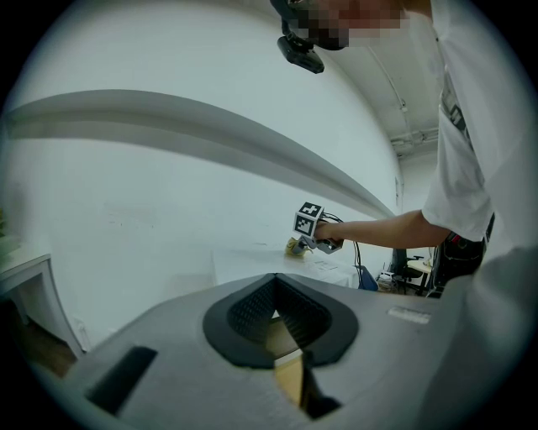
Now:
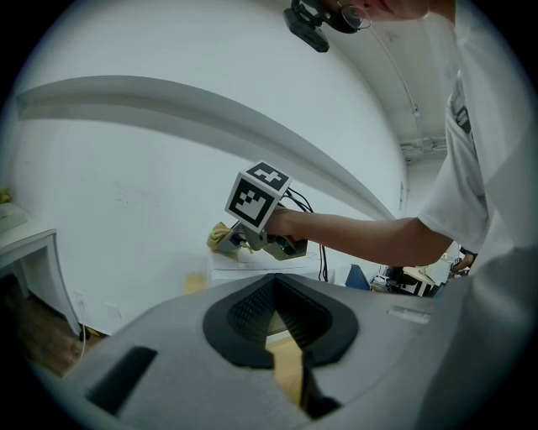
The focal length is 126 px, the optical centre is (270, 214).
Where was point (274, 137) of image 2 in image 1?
[270, 145]
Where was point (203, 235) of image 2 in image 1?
[205, 253]
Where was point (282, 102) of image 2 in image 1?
[276, 110]
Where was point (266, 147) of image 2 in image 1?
[263, 156]
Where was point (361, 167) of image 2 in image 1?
[358, 168]
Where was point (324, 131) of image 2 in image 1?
[319, 135]
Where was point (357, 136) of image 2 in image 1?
[351, 137]
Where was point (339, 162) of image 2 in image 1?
[336, 165]
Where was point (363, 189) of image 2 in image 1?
[362, 189]
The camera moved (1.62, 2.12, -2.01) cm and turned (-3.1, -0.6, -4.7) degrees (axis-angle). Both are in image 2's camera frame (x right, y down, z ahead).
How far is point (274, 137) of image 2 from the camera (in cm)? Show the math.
Match in image 1: (270, 145)
Lens distortion: too large to triangulate
Depth ≈ 62.1 cm
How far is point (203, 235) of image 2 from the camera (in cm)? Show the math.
Match in image 1: (205, 253)
Lens distortion: small
Without the rotation = (205, 253) rotated by (3.1, 0.6, 4.7) degrees = (205, 240)
Disparity in y = 240 - 235 = 5 px, too small to triangulate
Depth ≈ 54.4 cm
